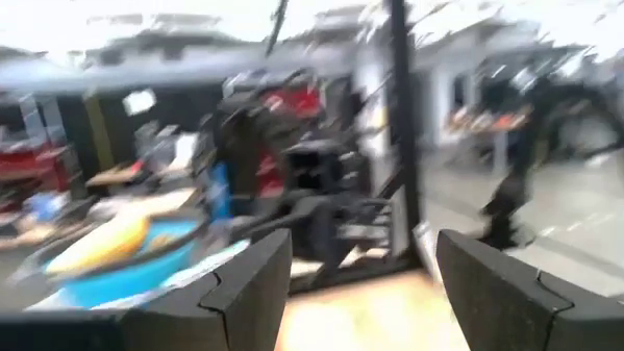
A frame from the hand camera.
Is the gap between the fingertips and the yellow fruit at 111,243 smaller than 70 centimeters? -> Yes
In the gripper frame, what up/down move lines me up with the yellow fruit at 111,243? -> Down: 14.8 centimeters
